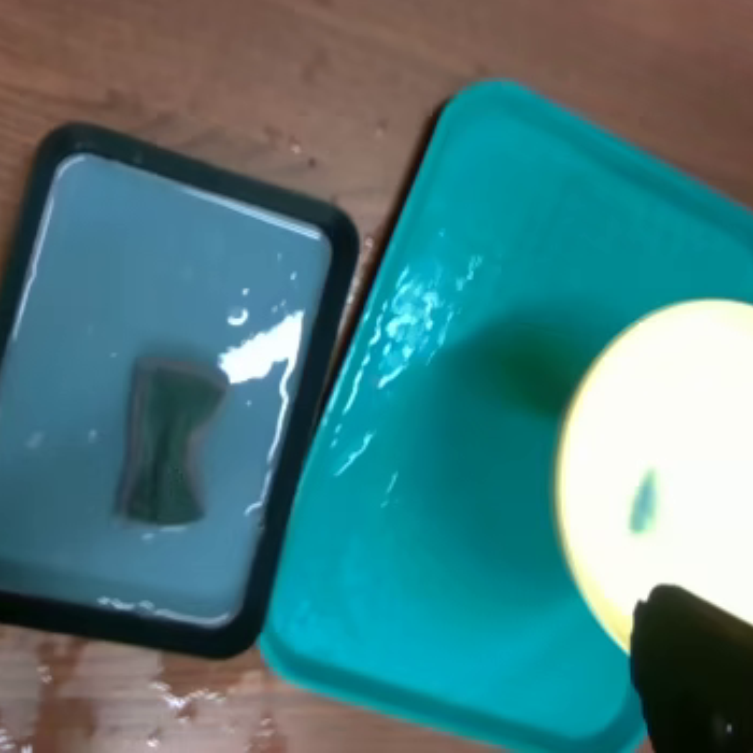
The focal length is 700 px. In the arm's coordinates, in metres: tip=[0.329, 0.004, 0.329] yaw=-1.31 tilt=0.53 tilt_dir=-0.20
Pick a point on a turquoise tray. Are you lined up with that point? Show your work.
Turquoise tray: at (560, 235)
Where the gripper would land: (154, 429)
Offset right in the picture ≈ 0.275 m
Offset up in the picture ≈ 0.133 m
Picture right, in the arm's axes = (cos(yaw), sin(yaw)) = (cos(-1.31), sin(-1.31)) = (0.258, -0.966)
Picture up, in the arm's axes = (-sin(yaw), cos(yaw)) = (0.966, 0.258)
Move = offset right × picture right + offset up × picture up = 0.275 × (0.258, -0.966) + 0.133 × (0.966, 0.258) = (0.199, -0.231) m
Target = tip + move = (0.329, 0.004) + (0.199, -0.231) = (0.528, -0.227) m
Length of the move = √(0.199² + (-0.231)²) = 0.305 m
Lined up (within 0.02 m)? 0.305 ≥ 0.02, so no
